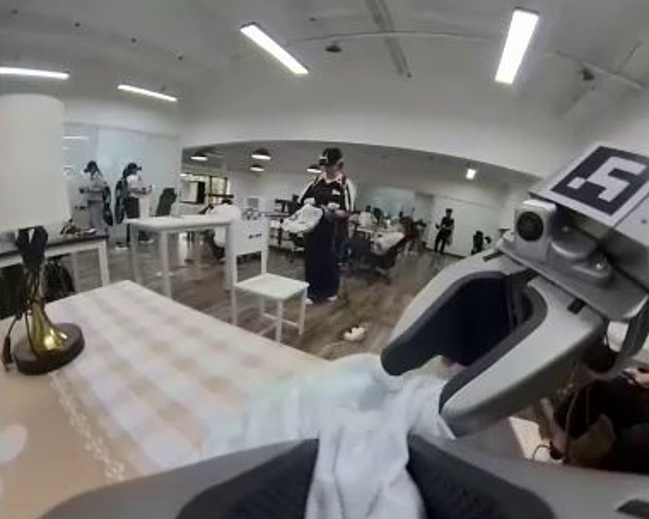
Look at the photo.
nearer the camera, the spot at (371, 349) or the spot at (463, 147):
The spot at (371, 349)
less depth (the spot at (224, 414) vs the spot at (545, 168)):
The spot at (224, 414)
the spot at (520, 246)/the spot at (533, 379) closer to camera:
The spot at (533, 379)
sensor-to-spot at (460, 149) distance:
3.48 meters
